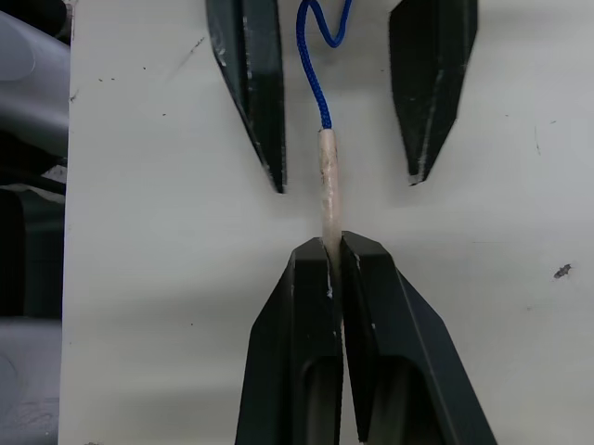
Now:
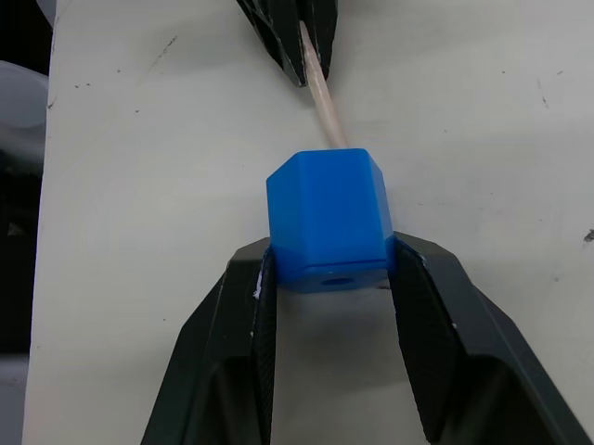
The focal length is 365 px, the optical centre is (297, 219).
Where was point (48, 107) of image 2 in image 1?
[70, 99]
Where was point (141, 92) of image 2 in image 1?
[166, 94]
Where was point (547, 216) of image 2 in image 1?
[527, 254]
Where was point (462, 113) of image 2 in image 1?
[467, 151]
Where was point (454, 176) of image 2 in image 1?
[454, 211]
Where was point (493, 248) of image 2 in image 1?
[480, 279]
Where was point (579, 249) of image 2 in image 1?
[549, 284]
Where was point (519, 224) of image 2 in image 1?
[504, 259]
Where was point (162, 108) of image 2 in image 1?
[188, 114]
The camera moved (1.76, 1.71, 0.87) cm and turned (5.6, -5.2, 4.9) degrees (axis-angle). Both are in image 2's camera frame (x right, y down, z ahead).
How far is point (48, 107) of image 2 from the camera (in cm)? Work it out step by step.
In image 1: (70, 99)
Lens distortion: small
With the camera's turn undone = (70, 99) rotated by (-5.6, 5.2, -4.9) degrees = (111, 159)
Shift in x = 111 - 48 = 63 px
Pixels from centre = 111 - 297 = -186 px
Depth = (focal length · move right - pixels from centre · move ahead) / shift = (365 · 1.76 - (-186) · 0.87) / 63 = (642.4 - (-161.82)) / 63 = 804.22 / 63 = 12.8 cm
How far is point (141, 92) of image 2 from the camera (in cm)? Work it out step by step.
In image 1: (166, 94)
Lens distortion: small
With the camera's turn undone = (166, 94) rotated by (-5.6, 5.2, -4.9) degrees = (197, 145)
Shift in x = 197 - 141 = 56 px
Pixels from centre = 197 - 297 = -100 px
Depth = (focal length · move right - pixels from centre · move ahead) / shift = (365 · 1.76 - (-100) · 0.87) / 56 = (642.4 - (-87)) / 56 = 729.4 / 56 = 13.0 cm
